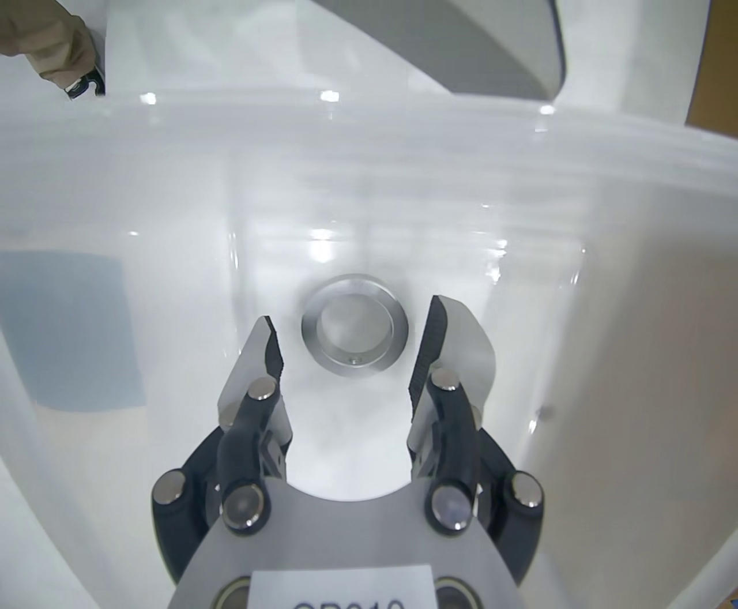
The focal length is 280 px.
- How much greater is the camera distance to the spot at pixel [333, 451] than to the spot at pixel [484, 153]?
- Approximately 56 mm
- How much greater is the camera distance to the spot at pixel [104, 378] than to the spot at pixel [335, 47]?
- Approximately 48 mm
- At what distance from the camera does the spot at pixel [538, 198] appear?
- Approximately 125 mm
